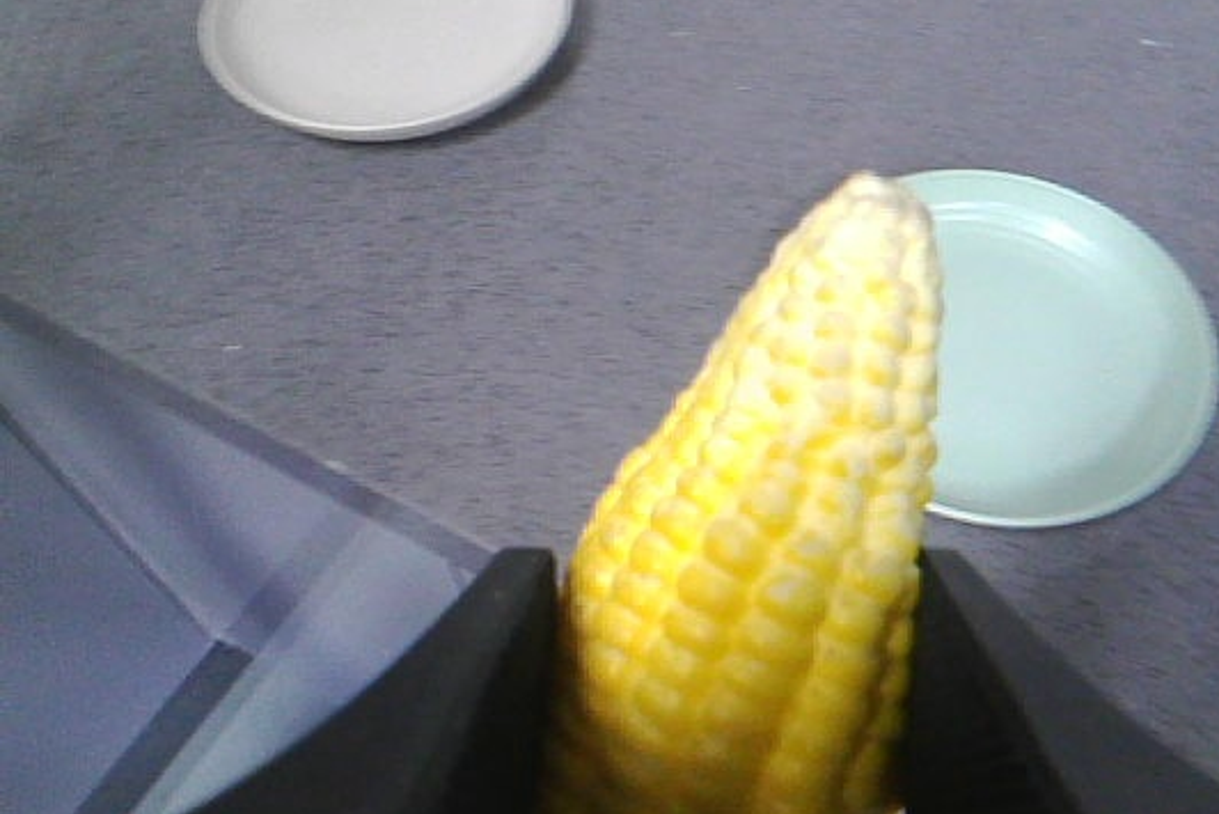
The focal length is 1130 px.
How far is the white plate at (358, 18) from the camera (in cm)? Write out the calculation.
Physical size ≈ 20.6 cm
Edge pixels: (200, 18), (569, 18)
Apparent size = 569 - 200 = 369 px
Distance from the camera = focal length × physical size / apparent size = 1130 × 20.6 / 369 = 63.1 cm
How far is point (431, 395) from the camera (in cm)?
51.4
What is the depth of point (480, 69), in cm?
64.1
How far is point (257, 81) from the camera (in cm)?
62.6
